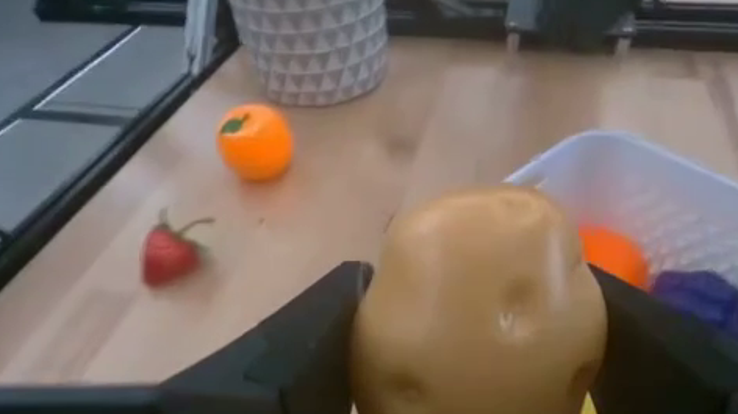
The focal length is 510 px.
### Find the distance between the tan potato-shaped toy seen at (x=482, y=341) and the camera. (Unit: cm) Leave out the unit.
7.4

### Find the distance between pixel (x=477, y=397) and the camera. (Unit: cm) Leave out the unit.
7.4

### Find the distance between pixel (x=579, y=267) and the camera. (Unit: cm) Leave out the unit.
8.4

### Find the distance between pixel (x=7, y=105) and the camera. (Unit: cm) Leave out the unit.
249.2

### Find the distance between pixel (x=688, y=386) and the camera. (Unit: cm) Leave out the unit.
6.3

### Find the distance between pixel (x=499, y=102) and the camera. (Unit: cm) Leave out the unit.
44.3

